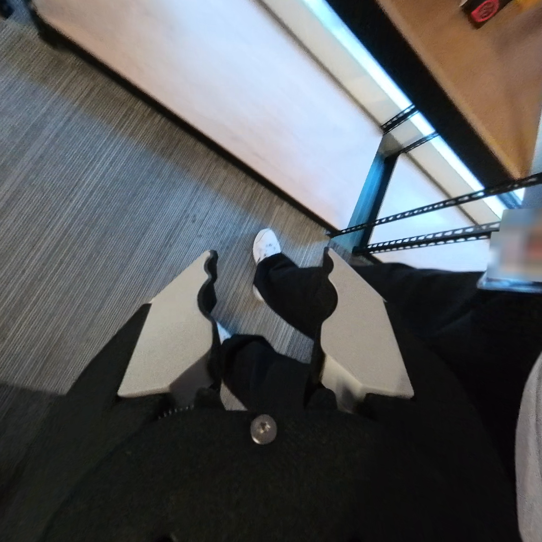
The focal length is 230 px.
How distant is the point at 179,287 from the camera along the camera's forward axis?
9.9 centimetres

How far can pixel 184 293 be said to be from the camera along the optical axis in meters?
0.10

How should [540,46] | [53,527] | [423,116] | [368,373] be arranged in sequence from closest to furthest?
[53,527] → [368,373] → [423,116] → [540,46]

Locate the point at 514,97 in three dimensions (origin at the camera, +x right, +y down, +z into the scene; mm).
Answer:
(532, -380, 497)

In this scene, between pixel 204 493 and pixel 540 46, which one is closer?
pixel 204 493

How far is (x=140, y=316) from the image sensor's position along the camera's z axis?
0.09m

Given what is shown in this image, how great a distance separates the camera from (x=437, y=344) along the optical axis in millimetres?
298

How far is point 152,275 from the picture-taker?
79.5cm

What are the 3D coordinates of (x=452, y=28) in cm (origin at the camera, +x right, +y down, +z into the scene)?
(32.6, -43.5, 40.9)

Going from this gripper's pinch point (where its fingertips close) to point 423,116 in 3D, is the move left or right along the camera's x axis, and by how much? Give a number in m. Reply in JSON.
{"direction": "right", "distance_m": 0.312}

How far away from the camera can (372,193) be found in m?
1.23

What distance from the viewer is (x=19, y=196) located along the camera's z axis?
0.66m

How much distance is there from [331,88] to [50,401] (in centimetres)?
156.2

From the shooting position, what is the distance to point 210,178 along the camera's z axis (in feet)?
2.91

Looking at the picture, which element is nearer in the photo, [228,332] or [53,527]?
[53,527]

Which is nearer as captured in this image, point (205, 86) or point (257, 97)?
point (205, 86)

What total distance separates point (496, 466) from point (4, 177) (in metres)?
1.05

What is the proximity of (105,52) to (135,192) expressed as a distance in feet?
1.30

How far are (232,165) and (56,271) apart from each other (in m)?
0.70

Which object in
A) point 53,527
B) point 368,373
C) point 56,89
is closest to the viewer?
point 53,527

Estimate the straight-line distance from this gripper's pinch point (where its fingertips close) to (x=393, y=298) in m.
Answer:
0.34

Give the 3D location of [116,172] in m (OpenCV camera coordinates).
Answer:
(-0.516, -0.328, 0.760)

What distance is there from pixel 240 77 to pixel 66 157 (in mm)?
655

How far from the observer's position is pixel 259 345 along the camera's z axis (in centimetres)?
65.4

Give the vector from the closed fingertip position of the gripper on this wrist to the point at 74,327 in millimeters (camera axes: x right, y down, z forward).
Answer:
(-606, 189, 550)

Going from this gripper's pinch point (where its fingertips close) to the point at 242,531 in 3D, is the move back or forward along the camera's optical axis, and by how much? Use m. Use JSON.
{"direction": "back", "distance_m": 0.115}

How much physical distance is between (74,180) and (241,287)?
644 millimetres
